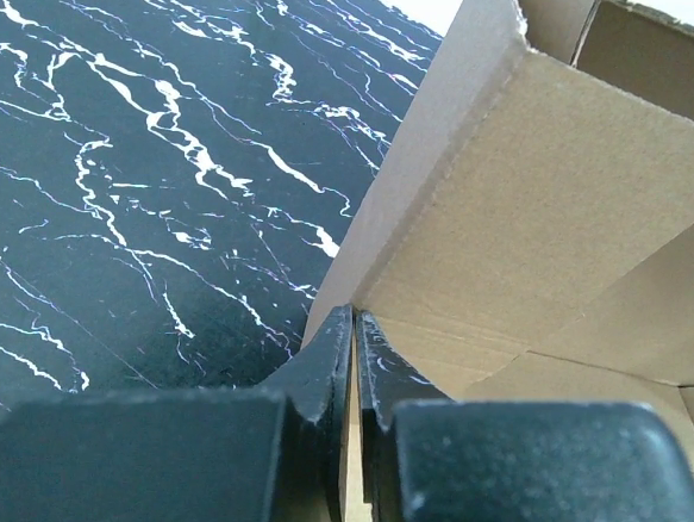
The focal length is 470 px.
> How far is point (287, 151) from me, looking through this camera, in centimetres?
32.3cm
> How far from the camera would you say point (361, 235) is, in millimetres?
166mm
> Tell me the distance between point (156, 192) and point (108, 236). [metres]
0.040m
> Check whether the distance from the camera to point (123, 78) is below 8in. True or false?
false
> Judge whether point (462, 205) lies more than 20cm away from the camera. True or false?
false
